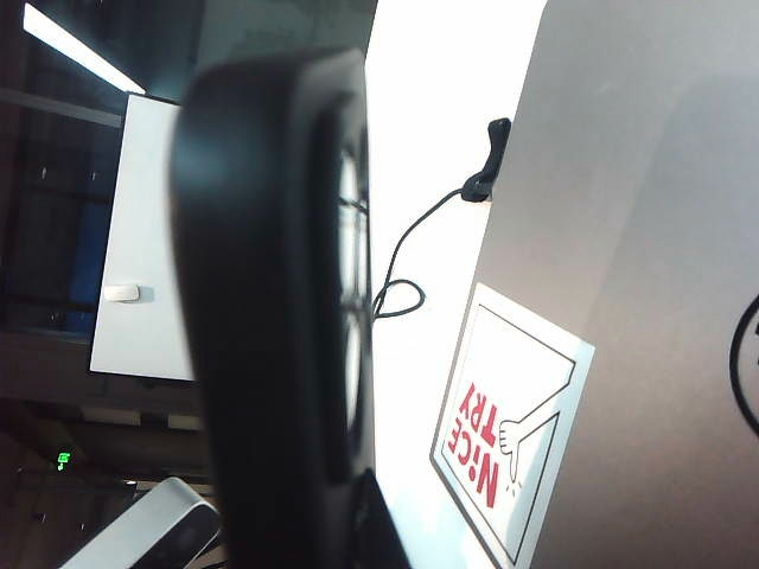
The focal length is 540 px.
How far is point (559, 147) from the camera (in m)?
0.21
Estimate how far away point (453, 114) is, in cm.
39.6
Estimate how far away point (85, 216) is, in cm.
392.6
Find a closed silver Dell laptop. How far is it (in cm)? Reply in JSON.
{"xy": [652, 177], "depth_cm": 16.0}
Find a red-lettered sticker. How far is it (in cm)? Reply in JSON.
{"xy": [511, 426], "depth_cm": 20.8}
